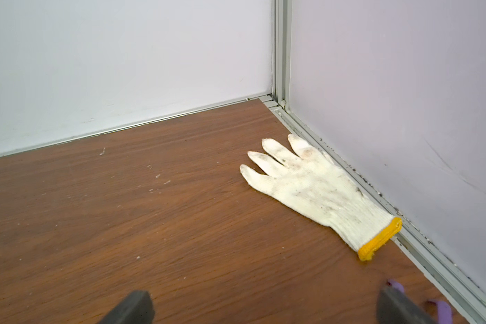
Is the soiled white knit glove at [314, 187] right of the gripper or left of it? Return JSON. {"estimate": "right"}
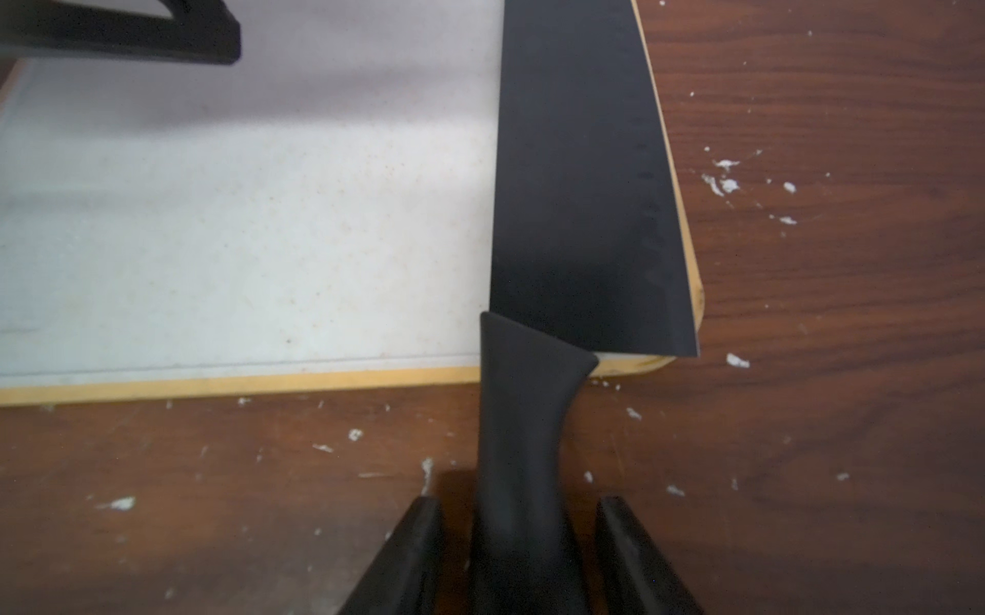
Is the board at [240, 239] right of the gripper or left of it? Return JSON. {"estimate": "left"}
